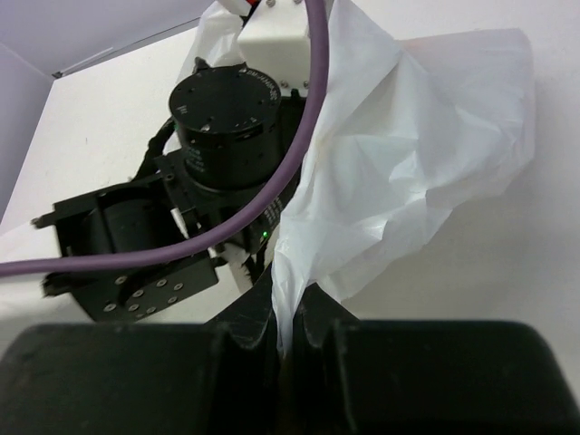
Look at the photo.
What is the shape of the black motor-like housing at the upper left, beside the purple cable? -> It is cylindrical, with a flat, round end.
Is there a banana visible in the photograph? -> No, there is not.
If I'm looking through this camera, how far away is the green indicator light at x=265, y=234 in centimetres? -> 22.4 centimeters
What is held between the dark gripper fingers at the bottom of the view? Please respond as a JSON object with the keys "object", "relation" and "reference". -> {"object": "white plastic sheet or bag", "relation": "held between", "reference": "dark gripper fingers"}
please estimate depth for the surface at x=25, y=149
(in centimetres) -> 77.4 centimeters
